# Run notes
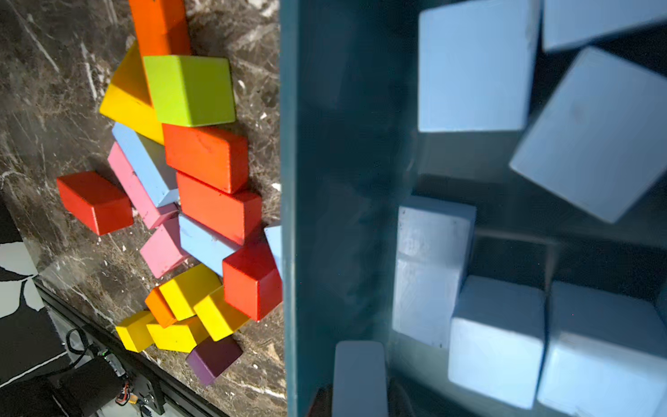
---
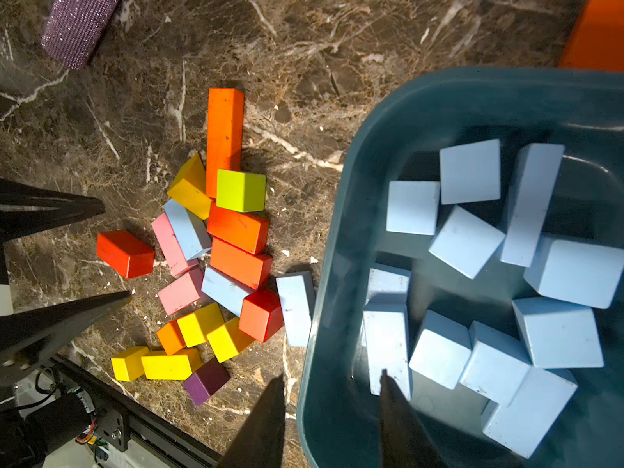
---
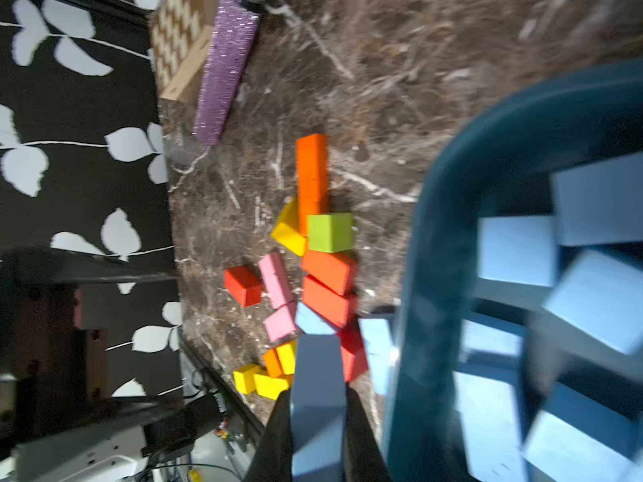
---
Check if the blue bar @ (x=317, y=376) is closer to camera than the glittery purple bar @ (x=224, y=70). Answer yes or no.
yes
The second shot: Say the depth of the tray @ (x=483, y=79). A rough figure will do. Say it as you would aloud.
eleven centimetres
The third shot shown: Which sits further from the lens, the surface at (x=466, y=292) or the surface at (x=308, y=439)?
the surface at (x=466, y=292)
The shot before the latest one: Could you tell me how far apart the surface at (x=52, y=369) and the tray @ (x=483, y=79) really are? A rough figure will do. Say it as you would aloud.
sixty-seven centimetres
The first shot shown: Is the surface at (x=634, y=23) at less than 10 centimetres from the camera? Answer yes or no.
yes
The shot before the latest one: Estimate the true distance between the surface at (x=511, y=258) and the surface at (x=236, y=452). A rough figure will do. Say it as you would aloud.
fifteen centimetres
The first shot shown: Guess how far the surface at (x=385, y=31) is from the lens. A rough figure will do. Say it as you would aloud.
nine centimetres
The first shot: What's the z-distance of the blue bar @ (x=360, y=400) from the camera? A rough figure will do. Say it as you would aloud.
seven centimetres
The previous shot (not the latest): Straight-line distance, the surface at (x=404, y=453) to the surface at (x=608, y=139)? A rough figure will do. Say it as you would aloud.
seventeen centimetres
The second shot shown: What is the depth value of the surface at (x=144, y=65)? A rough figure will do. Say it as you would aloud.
twenty-nine centimetres
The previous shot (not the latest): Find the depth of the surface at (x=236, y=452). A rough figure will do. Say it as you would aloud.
six centimetres
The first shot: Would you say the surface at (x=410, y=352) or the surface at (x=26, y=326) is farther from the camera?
the surface at (x=26, y=326)
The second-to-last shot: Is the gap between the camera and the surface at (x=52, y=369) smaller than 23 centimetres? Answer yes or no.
no
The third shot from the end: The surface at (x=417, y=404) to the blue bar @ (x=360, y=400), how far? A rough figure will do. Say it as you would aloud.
twelve centimetres
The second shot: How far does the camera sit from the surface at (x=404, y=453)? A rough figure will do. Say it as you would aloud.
six centimetres
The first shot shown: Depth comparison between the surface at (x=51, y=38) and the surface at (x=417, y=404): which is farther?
the surface at (x=51, y=38)
